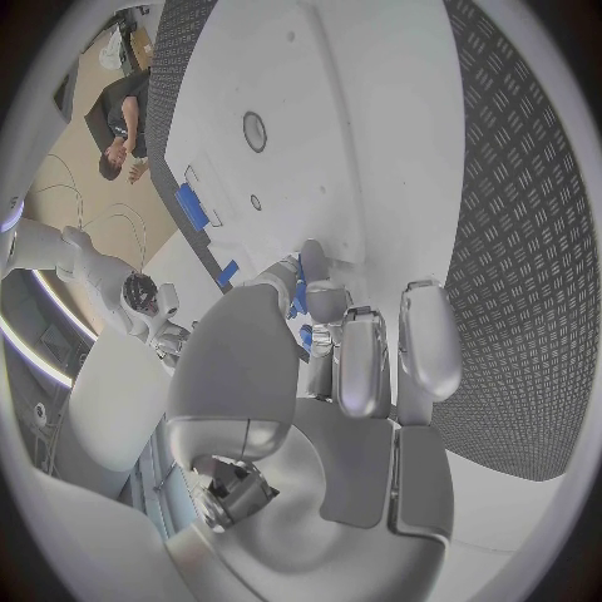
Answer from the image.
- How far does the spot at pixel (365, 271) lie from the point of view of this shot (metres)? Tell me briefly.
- I'd say 0.118m.
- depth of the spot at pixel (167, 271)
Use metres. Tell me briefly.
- Roughly 1.101m from the viewpoint.
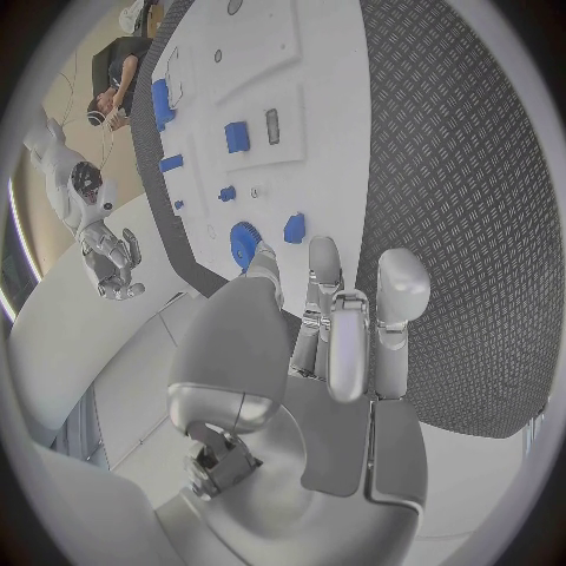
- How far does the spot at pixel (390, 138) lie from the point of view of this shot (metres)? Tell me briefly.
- I'd say 0.078m.
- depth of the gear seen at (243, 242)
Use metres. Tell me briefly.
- Roughly 0.187m from the viewpoint.
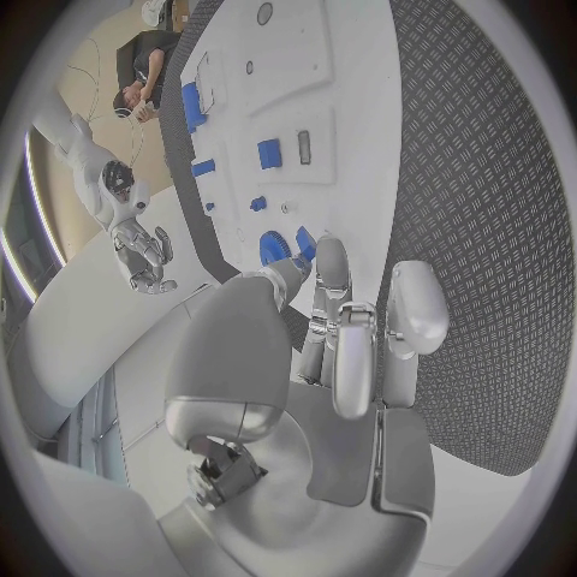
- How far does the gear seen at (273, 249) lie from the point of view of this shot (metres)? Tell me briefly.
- I'd say 0.205m.
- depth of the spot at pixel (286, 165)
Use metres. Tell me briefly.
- Roughly 0.140m from the viewpoint.
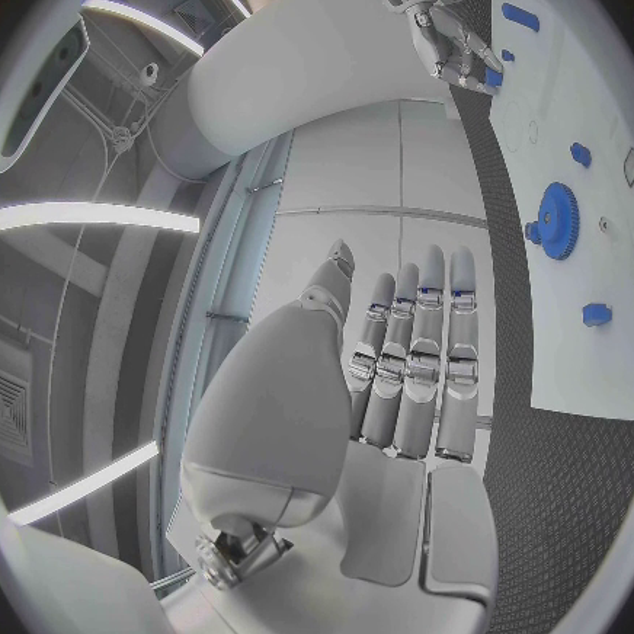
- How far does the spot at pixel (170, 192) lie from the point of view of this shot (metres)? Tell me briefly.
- I'd say 1.631m.
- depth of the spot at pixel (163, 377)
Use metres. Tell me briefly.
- Roughly 1.401m from the viewpoint.
